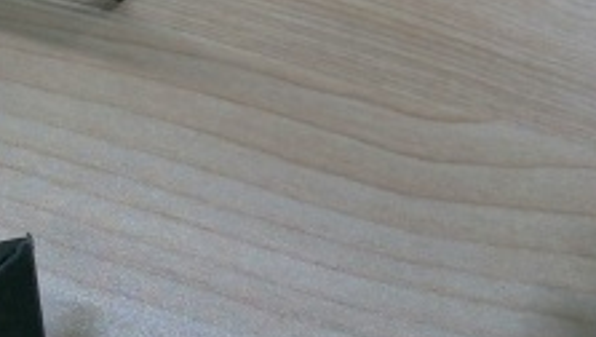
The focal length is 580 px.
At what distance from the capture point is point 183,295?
10.0cm

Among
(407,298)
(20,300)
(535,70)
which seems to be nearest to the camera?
(20,300)

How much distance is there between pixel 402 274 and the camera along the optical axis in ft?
0.34

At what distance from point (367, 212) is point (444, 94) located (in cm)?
3.3

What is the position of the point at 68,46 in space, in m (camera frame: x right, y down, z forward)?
(-0.051, -0.027, 0.129)

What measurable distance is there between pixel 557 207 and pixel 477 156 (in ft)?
0.06

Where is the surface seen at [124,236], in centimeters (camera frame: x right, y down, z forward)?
(-3.2, 1.3, 10.5)

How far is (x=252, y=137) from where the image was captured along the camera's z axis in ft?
0.39

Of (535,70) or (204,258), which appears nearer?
(204,258)

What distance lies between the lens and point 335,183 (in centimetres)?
11.3

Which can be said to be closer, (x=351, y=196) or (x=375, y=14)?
(x=351, y=196)

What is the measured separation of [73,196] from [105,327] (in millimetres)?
27

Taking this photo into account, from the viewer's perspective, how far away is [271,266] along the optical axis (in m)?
0.10

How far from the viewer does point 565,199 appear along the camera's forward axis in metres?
0.11

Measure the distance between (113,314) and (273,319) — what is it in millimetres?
28

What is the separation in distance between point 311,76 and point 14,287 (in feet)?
0.25

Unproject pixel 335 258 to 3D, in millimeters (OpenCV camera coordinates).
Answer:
(7, 16, 104)

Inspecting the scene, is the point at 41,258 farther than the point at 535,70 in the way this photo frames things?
No

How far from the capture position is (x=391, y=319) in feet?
0.32

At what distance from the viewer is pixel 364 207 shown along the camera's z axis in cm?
11.0

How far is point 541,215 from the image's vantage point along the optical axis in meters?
0.11

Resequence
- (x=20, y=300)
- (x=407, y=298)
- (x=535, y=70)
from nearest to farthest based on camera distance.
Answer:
1. (x=20, y=300)
2. (x=407, y=298)
3. (x=535, y=70)

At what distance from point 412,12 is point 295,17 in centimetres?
2.7
